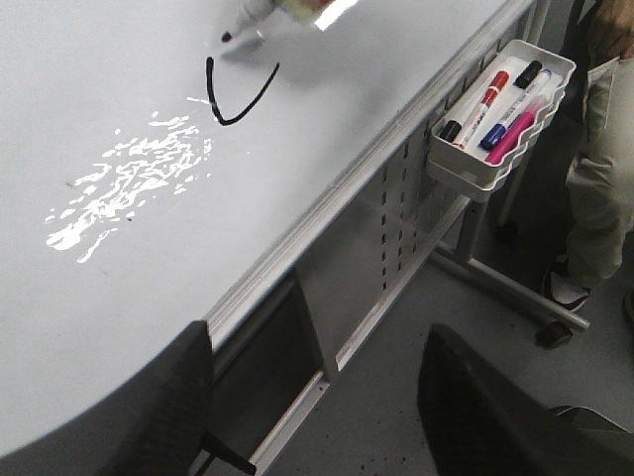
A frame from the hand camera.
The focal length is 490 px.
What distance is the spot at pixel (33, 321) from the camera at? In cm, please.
23.9
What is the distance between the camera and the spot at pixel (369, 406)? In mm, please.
1060
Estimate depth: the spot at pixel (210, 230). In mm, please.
287
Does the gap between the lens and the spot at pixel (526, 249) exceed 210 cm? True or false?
False
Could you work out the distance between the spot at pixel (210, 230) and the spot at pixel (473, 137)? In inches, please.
14.5
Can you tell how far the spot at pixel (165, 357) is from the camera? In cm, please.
9.1
